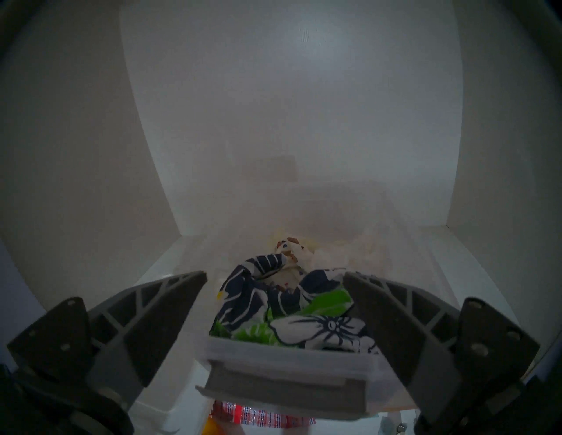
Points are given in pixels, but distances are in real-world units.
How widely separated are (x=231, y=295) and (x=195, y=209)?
550 millimetres

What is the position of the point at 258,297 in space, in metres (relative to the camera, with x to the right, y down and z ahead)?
(-0.025, 0.110, 0.280)

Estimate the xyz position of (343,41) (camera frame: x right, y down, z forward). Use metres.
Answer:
(0.159, -0.422, 0.460)

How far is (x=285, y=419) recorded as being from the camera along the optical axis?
24.8cm

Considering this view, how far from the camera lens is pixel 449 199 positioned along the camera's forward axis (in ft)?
1.98

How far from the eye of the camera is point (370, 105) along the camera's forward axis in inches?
20.57

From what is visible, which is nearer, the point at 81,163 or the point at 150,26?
the point at 81,163

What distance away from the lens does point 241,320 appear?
0.26 metres

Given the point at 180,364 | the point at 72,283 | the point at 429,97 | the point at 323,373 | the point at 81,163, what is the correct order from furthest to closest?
the point at 429,97 > the point at 81,163 > the point at 72,283 > the point at 180,364 > the point at 323,373

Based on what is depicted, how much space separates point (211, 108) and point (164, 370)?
637mm

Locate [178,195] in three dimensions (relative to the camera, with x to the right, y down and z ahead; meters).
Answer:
(-0.356, -0.068, 0.745)

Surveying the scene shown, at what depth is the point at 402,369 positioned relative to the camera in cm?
6.5

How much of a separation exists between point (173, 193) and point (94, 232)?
303 millimetres

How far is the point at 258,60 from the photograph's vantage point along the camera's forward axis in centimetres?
51.1

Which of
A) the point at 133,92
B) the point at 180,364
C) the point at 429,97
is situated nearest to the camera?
the point at 180,364

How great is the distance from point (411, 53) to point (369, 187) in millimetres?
362

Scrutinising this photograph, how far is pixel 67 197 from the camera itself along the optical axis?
1.345 feet

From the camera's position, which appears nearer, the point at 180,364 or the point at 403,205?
the point at 180,364

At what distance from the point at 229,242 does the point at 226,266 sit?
0.418 ft

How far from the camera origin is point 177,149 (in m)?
0.66

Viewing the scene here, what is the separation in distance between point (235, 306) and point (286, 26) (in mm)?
617

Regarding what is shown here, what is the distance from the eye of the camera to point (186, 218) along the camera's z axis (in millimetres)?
785

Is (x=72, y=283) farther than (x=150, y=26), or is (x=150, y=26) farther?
(x=150, y=26)
